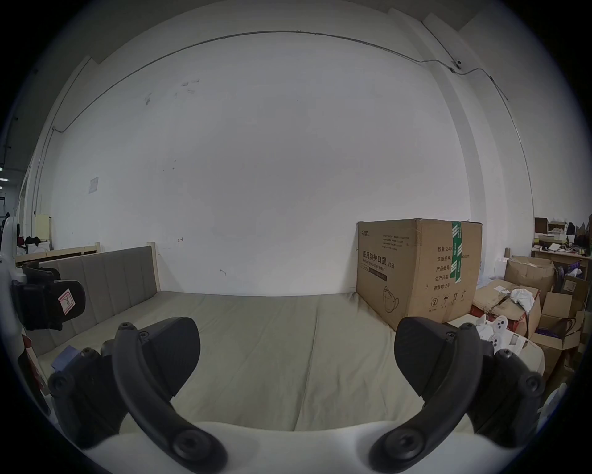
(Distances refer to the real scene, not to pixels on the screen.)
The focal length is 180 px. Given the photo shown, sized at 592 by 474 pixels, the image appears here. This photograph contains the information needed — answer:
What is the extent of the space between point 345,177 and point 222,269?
3.517 ft

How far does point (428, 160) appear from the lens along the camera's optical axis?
118.1 cm

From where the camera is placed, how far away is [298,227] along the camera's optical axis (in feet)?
3.78

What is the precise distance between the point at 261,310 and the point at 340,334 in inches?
18.13

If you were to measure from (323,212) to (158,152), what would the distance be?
1427 mm

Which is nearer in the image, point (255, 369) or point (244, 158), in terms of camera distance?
point (255, 369)

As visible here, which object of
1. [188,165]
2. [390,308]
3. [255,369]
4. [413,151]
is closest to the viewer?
[255,369]

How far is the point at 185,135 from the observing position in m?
1.06

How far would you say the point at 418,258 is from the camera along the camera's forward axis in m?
0.56

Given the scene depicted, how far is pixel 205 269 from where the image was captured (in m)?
1.12

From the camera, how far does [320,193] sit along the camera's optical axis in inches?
45.32

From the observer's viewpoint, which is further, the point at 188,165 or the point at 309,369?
the point at 188,165

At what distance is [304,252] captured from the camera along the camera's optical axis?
1.16m

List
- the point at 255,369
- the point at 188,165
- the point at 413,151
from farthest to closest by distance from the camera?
the point at 413,151, the point at 188,165, the point at 255,369

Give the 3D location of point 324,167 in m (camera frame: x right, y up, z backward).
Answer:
(0.199, 0.484, -1.143)

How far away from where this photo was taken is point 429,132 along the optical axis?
3.823ft

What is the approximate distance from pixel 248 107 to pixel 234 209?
817 millimetres

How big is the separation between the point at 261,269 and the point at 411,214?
122.4 cm

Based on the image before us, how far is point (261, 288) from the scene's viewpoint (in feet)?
3.78

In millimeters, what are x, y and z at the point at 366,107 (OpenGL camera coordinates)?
(595, 1085, -1129)

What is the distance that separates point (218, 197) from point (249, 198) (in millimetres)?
226

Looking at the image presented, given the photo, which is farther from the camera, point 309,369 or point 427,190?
point 427,190

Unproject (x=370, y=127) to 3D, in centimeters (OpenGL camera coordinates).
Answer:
(59.7, 87.7, -114.2)
